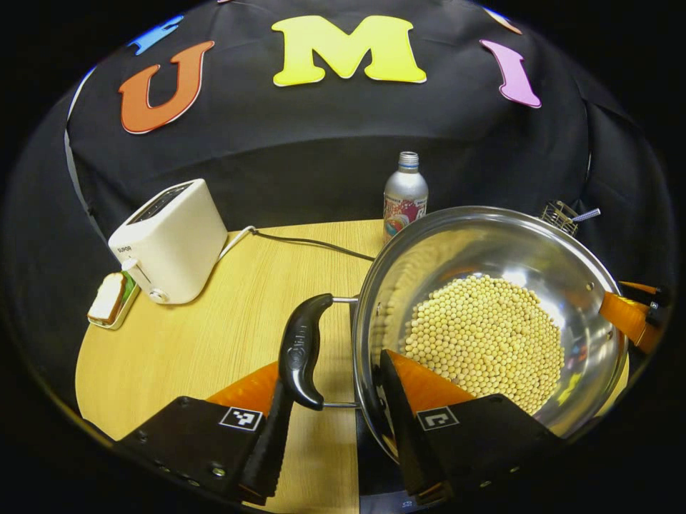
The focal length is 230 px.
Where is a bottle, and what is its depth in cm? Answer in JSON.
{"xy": [405, 197], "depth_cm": 29.7}
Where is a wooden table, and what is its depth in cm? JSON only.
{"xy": [213, 335], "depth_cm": 25.1}
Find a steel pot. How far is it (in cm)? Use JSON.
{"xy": [519, 249], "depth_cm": 19.0}
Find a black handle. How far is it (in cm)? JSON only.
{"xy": [299, 349], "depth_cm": 10.9}
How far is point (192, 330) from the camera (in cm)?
25.6
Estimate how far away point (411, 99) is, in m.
0.377
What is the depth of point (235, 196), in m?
0.503
